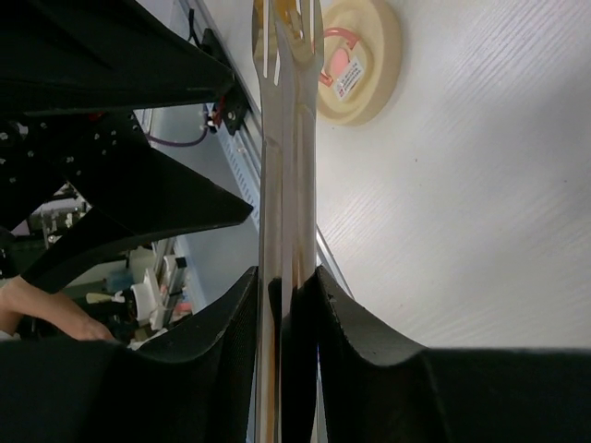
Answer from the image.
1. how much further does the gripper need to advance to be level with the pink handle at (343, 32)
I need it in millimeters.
269
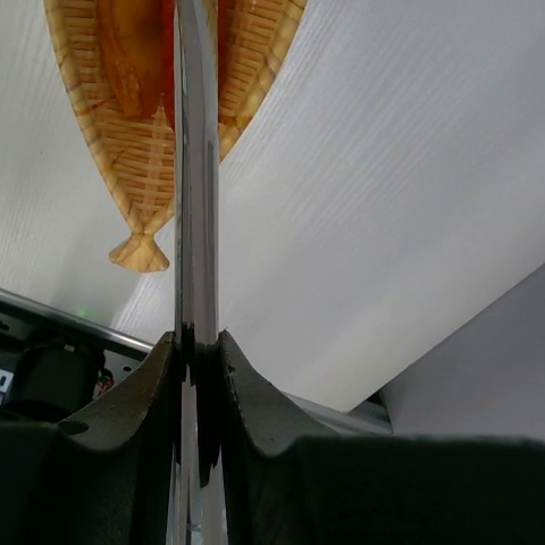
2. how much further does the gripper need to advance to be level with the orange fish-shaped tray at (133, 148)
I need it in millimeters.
97
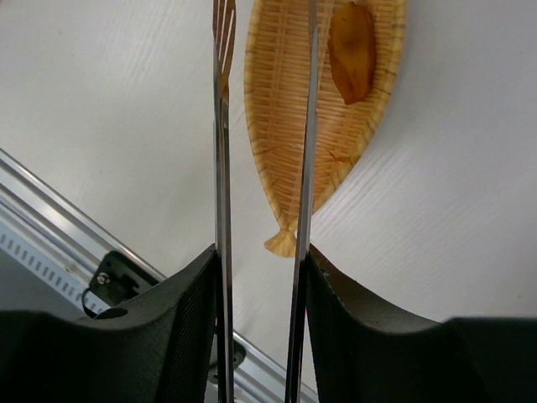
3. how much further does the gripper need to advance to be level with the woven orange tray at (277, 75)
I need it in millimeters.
158
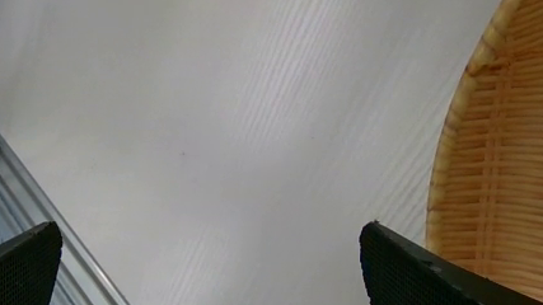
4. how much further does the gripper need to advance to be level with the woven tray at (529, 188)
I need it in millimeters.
52
